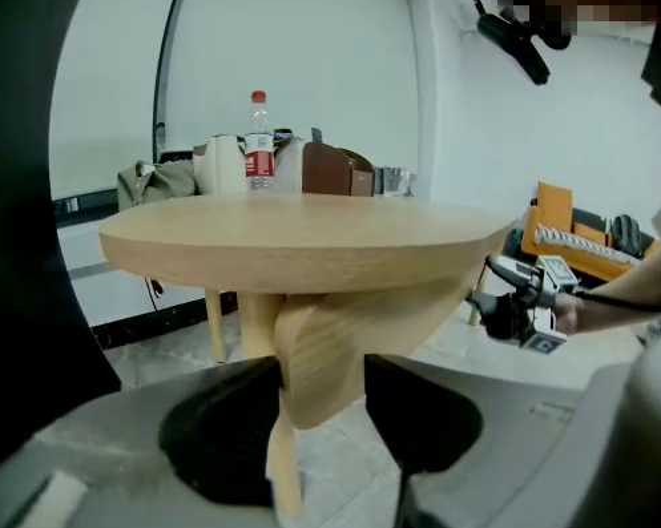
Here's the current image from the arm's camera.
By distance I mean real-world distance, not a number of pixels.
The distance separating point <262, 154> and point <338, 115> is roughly 35 inches.
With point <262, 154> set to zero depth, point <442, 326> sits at 14 inches.
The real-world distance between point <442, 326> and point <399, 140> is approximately 51 inches.
